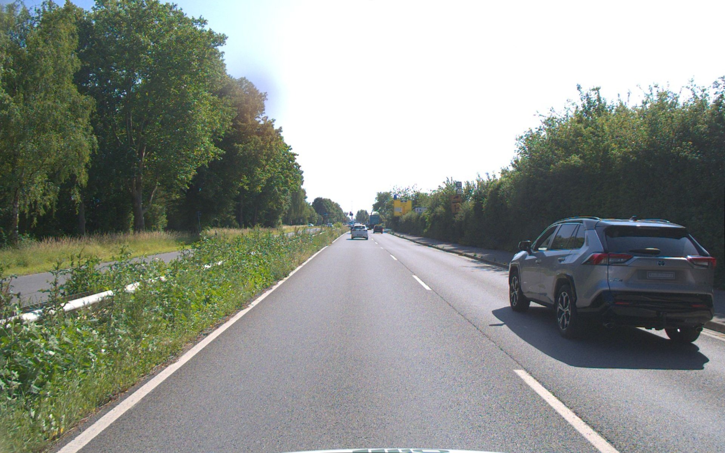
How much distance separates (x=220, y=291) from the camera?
31.8 ft

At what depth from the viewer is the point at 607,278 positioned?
7.38 meters

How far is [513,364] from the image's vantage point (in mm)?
6818

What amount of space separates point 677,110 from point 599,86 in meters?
6.83

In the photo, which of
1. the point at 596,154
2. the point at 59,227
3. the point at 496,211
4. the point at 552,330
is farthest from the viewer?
the point at 59,227

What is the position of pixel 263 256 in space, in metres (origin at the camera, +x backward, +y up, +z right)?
(-15.24, -0.80, -2.64)

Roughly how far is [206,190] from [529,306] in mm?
47421

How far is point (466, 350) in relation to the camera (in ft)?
24.6

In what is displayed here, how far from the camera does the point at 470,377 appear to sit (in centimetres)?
616

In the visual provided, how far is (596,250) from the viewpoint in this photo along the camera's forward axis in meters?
8.02

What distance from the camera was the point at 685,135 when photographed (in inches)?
665

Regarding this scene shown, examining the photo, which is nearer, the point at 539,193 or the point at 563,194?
the point at 563,194

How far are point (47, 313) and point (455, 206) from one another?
155 ft

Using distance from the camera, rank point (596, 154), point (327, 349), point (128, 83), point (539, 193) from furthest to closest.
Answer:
point (128, 83) → point (539, 193) → point (596, 154) → point (327, 349)

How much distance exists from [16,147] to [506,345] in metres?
26.2

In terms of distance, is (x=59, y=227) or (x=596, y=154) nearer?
(x=596, y=154)

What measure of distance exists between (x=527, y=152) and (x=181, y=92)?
25.1 meters

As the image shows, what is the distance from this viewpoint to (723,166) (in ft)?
48.6

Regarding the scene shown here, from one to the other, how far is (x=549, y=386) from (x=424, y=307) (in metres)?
5.56

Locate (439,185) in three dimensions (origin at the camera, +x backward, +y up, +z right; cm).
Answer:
(-6524, 384, 764)

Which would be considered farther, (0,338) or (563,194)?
(563,194)

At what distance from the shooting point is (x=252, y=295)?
12.2 metres

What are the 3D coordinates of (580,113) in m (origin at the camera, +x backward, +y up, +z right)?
(-25.61, 4.39, 8.90)
